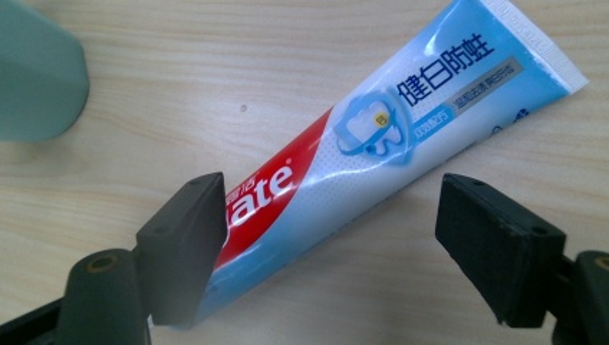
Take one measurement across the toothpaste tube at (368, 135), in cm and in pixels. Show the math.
Actual size ≈ 14.1 cm
Opposite edges: (229, 220), (539, 31)
Apparent size = √((539 − 229)² + (220 − 31)²) = 363 px
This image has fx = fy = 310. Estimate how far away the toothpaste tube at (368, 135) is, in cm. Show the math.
Depth = focal length × actual size ÷ apparent size = 310 × 14.1 ÷ 363 = 12.0 cm
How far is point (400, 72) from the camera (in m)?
0.12
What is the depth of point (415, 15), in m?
0.14
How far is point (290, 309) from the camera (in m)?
0.15
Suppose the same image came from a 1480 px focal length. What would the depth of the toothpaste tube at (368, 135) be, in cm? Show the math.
Depth = focal length × actual size ÷ apparent size = 1480 × 14.1 ÷ 363 = 57.5 cm
